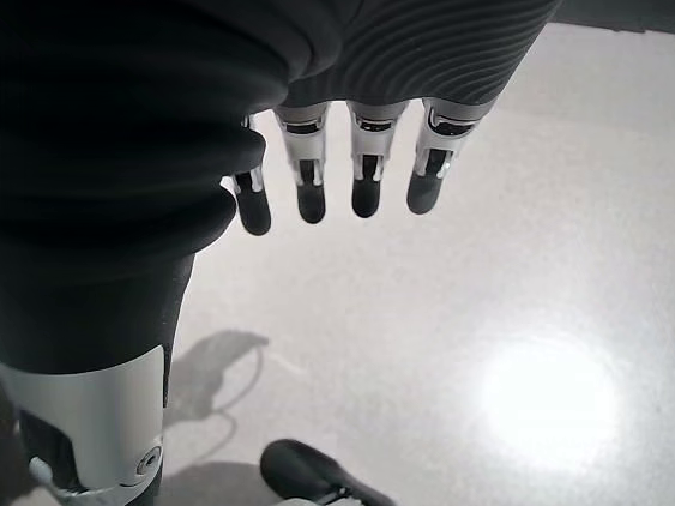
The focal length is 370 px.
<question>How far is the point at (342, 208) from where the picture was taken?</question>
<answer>Approximately 57.4 centimetres.</answer>
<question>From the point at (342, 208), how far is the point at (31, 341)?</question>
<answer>Looks like 52.1 centimetres.</answer>
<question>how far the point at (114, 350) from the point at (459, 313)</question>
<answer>I get 47.8 centimetres.</answer>
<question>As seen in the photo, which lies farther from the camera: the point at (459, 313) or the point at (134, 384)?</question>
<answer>The more distant is the point at (459, 313).</answer>
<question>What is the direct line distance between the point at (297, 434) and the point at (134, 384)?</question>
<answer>roughly 47.9 centimetres</answer>
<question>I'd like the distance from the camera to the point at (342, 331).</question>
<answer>About 52.3 centimetres.</answer>
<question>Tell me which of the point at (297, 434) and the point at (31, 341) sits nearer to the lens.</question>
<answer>The point at (31, 341) is nearer.</answer>
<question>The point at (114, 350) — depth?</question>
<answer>Close to 6.8 centimetres.</answer>
